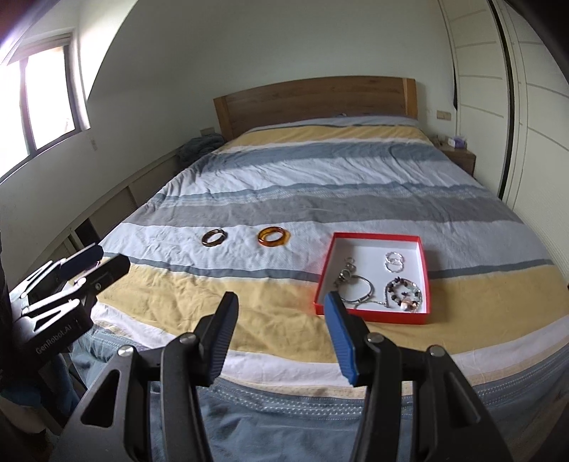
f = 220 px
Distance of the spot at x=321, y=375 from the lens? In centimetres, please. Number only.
27
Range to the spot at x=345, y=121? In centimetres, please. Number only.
143
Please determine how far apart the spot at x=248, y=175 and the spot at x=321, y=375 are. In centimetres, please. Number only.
91
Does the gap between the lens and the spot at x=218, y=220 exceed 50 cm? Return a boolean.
True
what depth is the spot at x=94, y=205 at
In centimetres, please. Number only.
110
